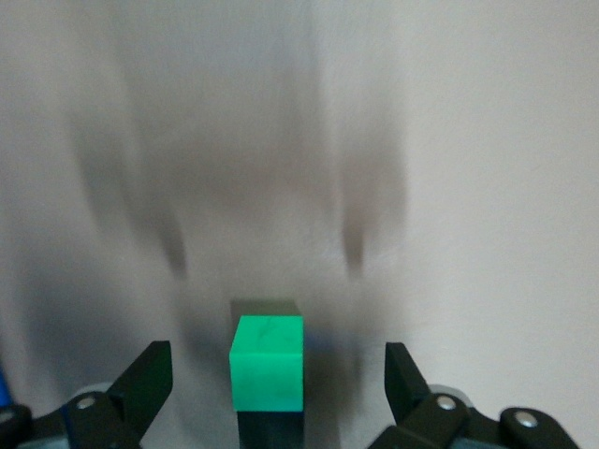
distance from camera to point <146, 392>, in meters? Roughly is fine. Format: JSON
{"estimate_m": 0.13}

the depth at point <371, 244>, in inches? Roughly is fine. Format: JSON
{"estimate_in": 7}

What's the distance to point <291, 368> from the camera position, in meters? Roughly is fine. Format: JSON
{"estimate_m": 0.14}

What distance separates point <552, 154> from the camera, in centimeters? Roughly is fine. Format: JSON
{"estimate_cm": 16}

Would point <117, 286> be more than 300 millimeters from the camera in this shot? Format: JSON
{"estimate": false}

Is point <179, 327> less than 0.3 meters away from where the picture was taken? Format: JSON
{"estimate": true}

